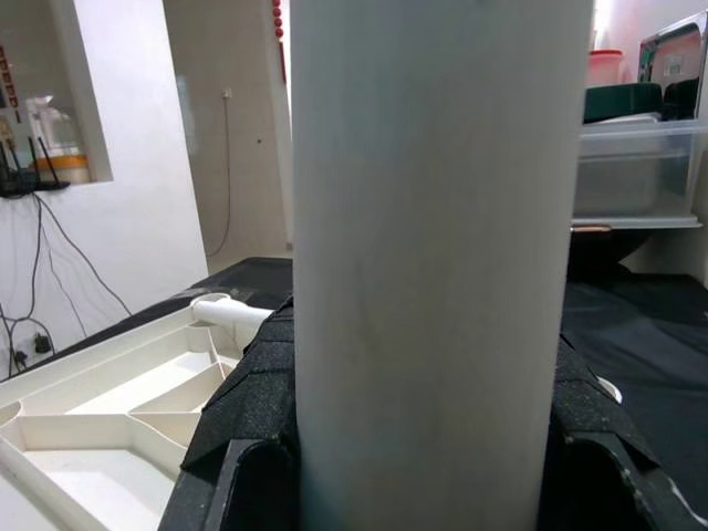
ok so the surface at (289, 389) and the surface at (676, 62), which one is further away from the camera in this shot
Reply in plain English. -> Out of the surface at (289, 389) and the surface at (676, 62), the one further from the camera is the surface at (676, 62).
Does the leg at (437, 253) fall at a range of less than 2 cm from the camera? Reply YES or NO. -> NO
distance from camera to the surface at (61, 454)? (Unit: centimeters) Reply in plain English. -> The scene depth at the surface at (61, 454) is 29.4 cm.
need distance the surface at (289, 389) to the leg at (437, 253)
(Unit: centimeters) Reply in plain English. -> Measured point to point, the surface at (289, 389) and the leg at (437, 253) are 3.0 cm apart.
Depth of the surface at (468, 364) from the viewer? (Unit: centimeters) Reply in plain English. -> The surface at (468, 364) is at a depth of 5.3 cm.
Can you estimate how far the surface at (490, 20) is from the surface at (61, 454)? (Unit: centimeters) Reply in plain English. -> The straight-line distance between the surface at (61, 454) and the surface at (490, 20) is 35.6 cm.
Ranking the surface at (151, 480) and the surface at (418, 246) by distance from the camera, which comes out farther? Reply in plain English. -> From the camera's viewpoint, the farther of the surface at (151, 480) and the surface at (418, 246) is the surface at (151, 480).
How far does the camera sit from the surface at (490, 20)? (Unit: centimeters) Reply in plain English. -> As far as I can tell, the surface at (490, 20) is 4.9 cm from the camera.
